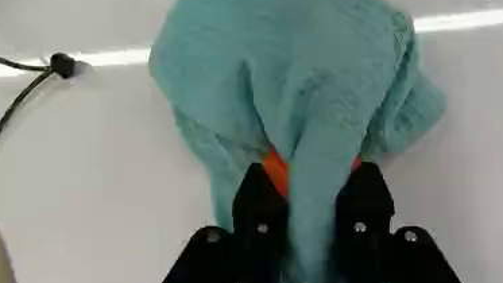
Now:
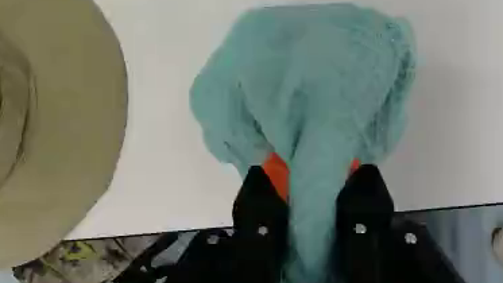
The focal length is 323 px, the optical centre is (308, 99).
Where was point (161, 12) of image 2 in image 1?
[79, 233]
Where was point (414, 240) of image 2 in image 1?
on the gripper
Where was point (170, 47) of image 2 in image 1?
out of view
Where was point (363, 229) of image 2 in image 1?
on the gripper
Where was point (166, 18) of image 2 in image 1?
[86, 242]
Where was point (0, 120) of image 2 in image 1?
out of view
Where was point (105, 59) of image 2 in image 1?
out of view
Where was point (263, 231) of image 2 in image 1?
on the gripper
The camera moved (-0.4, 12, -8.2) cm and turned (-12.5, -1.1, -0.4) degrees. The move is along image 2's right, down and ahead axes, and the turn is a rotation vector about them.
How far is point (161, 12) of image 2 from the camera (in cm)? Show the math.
Same point in image 1: (79, 233)
Lens distortion: small
With the camera's turn undone = (79, 233) rotated by (12.5, 1.1, 0.4) degrees = (101, 154)
Parallax in y = 154 - 12 = 142 px
Pixels from centre = 154 - 99 = 55 px
Depth = (focal length × move down - pixels from centre × move ahead) / parallax = (323 × 12 - 55 × (-8.2)) / 142 = (3876 - (-451)) / 142 = 4327 / 142 = 30.5 cm
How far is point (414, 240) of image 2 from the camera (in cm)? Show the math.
Same point in image 1: it moves with the camera, so can't triangulate
Estimated depth ≈ 11.9 cm
